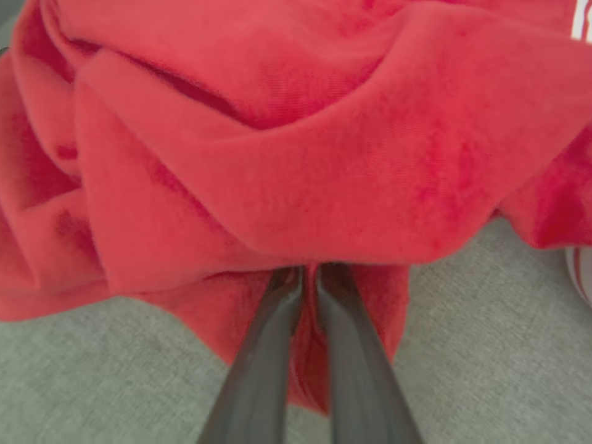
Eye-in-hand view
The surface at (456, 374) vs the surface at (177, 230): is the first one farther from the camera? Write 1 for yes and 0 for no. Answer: 1
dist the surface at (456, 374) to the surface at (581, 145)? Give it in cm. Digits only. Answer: 7.5
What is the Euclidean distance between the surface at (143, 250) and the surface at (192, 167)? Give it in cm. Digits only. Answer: 2.4
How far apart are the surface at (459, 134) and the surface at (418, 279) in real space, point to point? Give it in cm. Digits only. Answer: 5.3
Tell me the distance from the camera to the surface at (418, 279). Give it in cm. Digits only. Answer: 10.1
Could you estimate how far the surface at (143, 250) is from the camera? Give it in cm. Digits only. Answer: 7.2
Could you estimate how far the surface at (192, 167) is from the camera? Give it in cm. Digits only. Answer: 6.5
